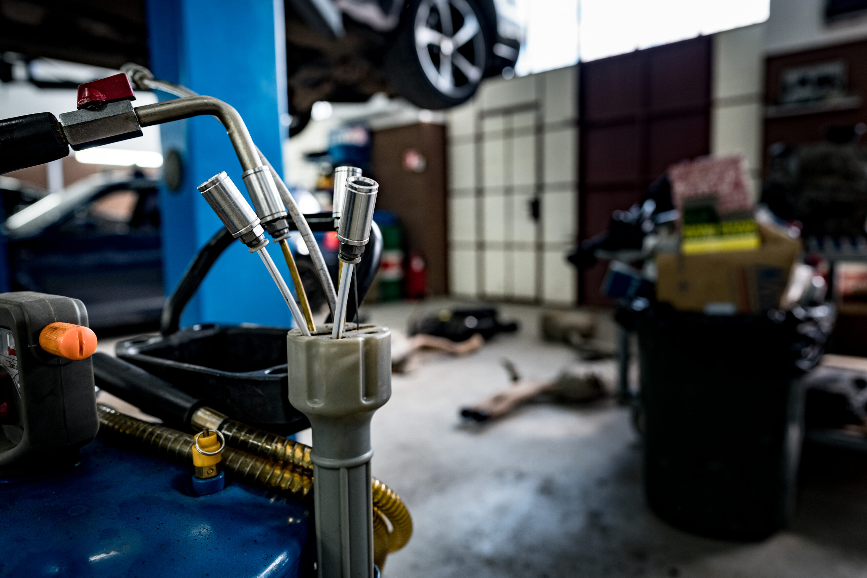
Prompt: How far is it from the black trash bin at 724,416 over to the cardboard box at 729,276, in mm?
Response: About 453 mm, straight-line.

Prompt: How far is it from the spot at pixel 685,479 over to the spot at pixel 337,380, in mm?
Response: About 1868 mm, straight-line.

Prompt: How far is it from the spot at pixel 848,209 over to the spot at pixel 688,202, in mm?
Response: About 782 mm, straight-line.

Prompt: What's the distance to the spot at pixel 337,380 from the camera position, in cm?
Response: The depth is 61.6 cm.

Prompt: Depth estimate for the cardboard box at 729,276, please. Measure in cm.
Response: Approximately 196.1 cm.

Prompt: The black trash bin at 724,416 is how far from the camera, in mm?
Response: Estimated at 1990 mm.

